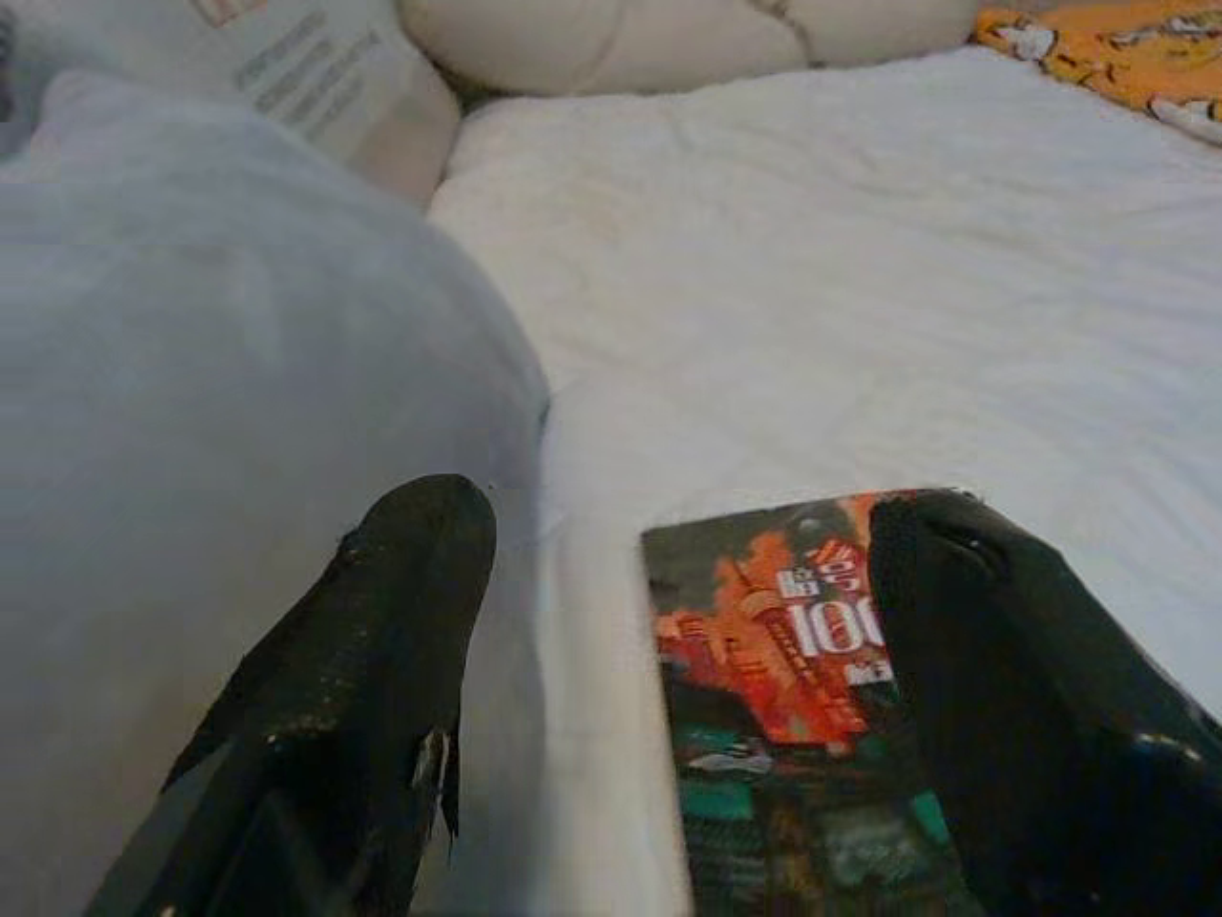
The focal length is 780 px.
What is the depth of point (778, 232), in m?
0.630
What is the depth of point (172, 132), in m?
0.271
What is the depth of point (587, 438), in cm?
43.3
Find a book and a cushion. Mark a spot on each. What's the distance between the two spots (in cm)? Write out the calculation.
Book: at (808, 803), depth ≈ 26.3 cm
Cushion: at (527, 46), depth ≈ 94.7 cm
Offset in the image plane ≈ 64.3 cm
Depth offset = 94.7 − 26.3 = 68.4 cm
Total distance = √(offset in the image plane² + depth offset²) = √(64.3² + 68.4²) = 93.9 cm
